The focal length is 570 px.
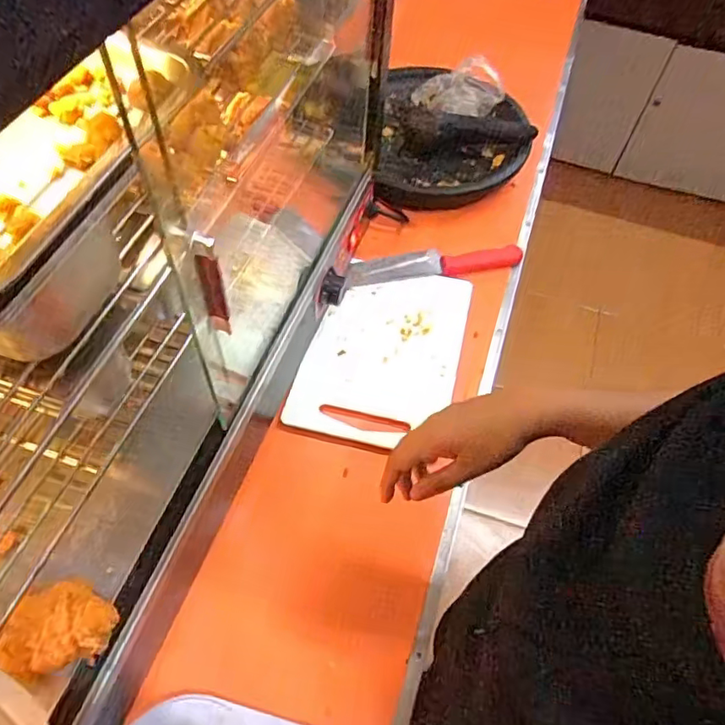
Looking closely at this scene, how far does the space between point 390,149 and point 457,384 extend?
0.468 m

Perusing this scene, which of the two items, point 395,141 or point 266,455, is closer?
point 266,455

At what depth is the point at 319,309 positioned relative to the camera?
2.496ft

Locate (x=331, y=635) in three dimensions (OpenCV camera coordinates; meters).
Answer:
(-0.033, 0.297, 0.625)

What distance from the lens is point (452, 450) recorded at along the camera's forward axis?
50.9 centimetres

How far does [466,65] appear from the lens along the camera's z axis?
1.021 meters

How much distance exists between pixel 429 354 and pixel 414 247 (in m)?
0.258

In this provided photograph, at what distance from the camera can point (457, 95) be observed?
1.040m

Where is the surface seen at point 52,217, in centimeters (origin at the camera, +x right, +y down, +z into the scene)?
(-16.8, -7.8, 31.6)

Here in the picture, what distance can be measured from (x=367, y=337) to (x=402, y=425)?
0.146 m

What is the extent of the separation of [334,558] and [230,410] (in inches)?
9.21

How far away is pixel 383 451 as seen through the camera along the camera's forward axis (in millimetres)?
733

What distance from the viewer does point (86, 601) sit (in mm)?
473

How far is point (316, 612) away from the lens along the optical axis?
2.090 ft

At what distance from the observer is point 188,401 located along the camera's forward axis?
26.23 inches

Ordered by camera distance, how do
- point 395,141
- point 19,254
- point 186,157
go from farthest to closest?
point 395,141 > point 186,157 > point 19,254

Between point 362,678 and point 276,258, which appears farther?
point 276,258

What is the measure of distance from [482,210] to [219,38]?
55.8 centimetres

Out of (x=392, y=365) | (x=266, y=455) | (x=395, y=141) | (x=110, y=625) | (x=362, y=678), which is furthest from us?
(x=395, y=141)

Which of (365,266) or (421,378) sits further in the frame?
(365,266)

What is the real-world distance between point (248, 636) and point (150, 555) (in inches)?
6.01

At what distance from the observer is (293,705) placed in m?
0.589

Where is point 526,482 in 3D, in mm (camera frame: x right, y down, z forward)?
(184, 135, 636)
